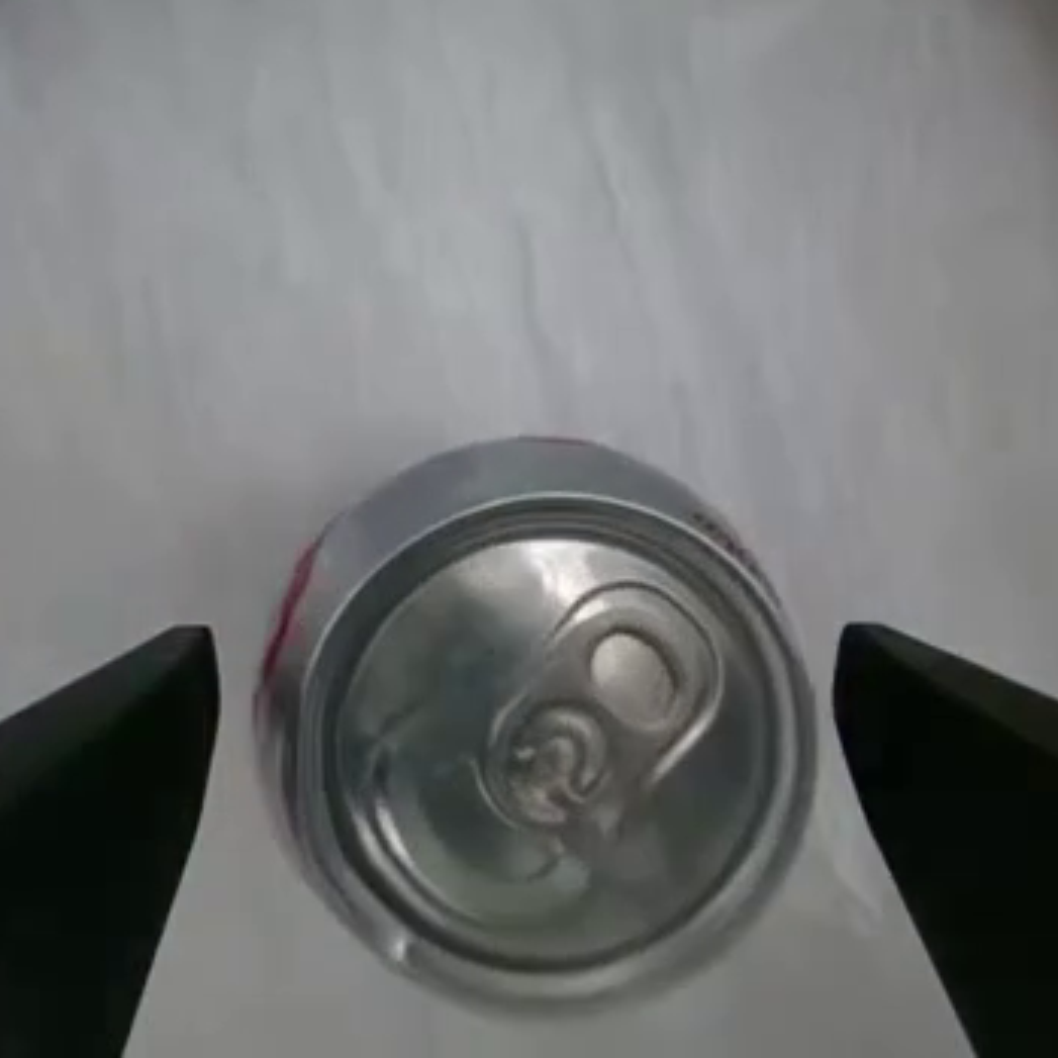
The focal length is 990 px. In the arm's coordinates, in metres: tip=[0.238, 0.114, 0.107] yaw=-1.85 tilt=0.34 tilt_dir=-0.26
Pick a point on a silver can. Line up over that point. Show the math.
Silver can: pixel (538, 713)
Going straight down, the gripper lands at: (533, 681)
Offset right in the picture ≈ 0.000 m
Offset up in the picture ≈ -0.003 m
Picture right, in the arm's axes = (cos(yaw), sin(yaw)) = (cos(-1.85), sin(-1.85)) = (-0.276, -0.961)
Picture up, in the arm's axes = (-sin(yaw), cos(yaw)) = (0.961, -0.276)
Move = offset right * picture right + offset up * picture up = 0.000 * (-0.276, -0.961) + (-0.003) * (0.961, -0.276) = (-0.003, 0.001) m
Goal = tip + move = (0.238, 0.114) + (-0.003, 0.001) = (0.235, 0.115) m
Length of the move = sqrt((-0.003)^2 + 0.001^2) = 0.003 m
Already lined up (within 0.02 m)? 0.003 < 0.02, so yes
